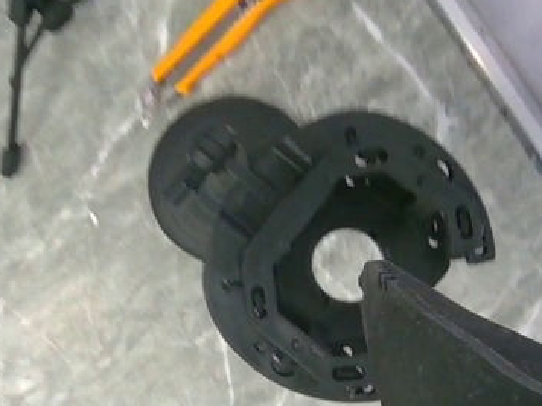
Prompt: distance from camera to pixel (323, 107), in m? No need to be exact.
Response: 0.43 m

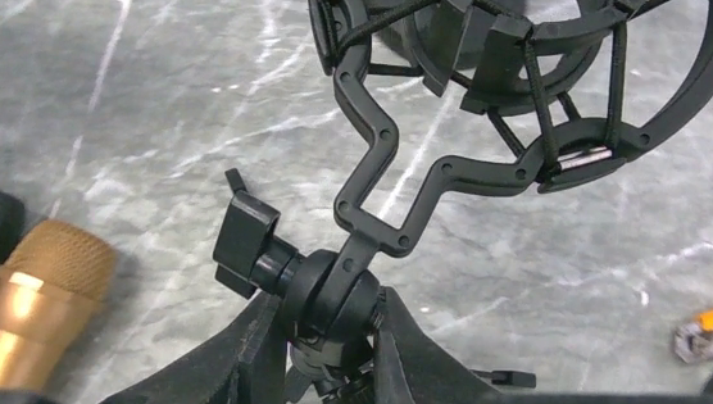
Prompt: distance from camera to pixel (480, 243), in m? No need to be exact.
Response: 0.32 m

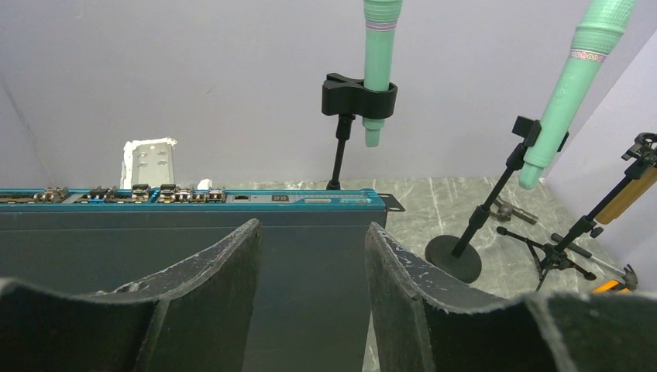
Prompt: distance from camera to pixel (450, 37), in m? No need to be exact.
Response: 0.62 m

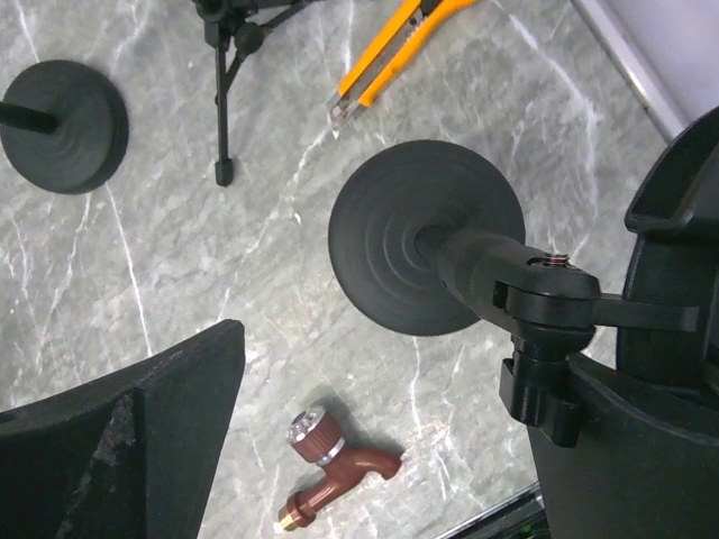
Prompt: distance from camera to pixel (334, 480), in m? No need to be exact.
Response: 0.38 m

